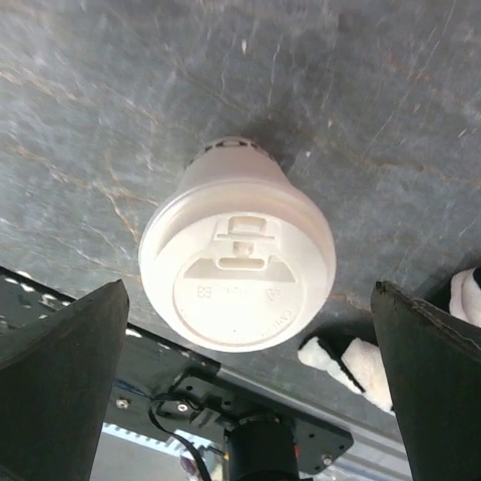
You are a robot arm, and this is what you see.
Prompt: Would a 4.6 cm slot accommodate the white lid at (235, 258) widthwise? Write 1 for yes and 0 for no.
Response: 0

